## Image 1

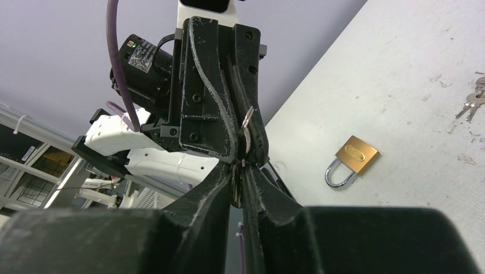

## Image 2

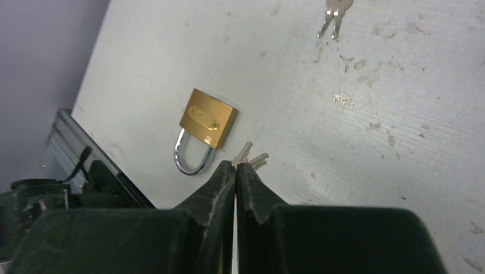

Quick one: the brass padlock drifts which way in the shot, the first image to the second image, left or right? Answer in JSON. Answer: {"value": "left"}
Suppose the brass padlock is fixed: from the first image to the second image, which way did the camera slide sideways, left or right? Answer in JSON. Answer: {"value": "right"}
